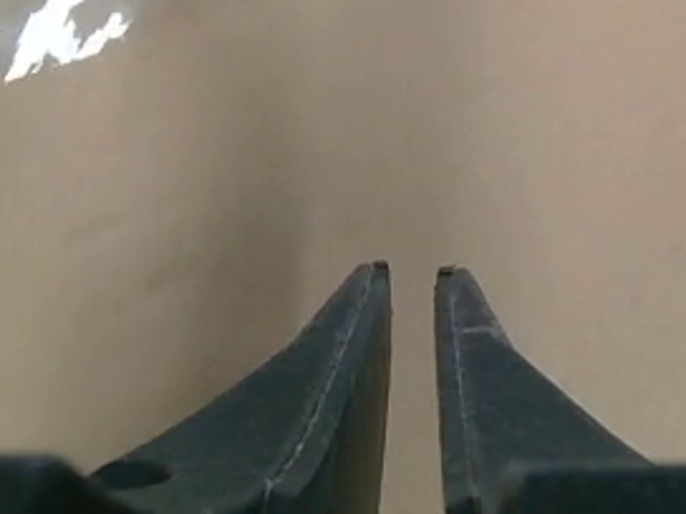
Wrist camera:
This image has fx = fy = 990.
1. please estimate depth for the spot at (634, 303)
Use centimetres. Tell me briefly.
About 22 centimetres.
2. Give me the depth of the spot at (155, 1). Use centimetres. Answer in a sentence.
It's 22 centimetres away.
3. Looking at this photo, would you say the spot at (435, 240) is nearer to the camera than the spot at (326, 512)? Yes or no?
No
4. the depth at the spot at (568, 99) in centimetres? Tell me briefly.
Maybe 23 centimetres.
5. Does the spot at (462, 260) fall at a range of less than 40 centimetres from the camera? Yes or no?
Yes
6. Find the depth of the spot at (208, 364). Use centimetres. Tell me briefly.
About 21 centimetres from the camera.
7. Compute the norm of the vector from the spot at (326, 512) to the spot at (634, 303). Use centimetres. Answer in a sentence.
That's roughly 15 centimetres.
